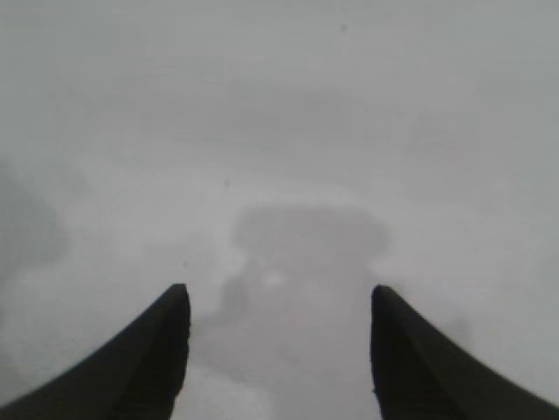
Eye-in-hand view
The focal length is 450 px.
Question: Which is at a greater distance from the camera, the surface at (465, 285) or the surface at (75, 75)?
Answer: The surface at (75, 75).

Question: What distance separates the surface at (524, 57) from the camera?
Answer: 29.3cm.

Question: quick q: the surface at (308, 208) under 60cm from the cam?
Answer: Yes.

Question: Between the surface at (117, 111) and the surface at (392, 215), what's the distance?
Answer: 19.3cm.

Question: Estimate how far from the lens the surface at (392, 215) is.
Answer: 27.6cm.

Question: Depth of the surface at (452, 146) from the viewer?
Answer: 28.3cm.

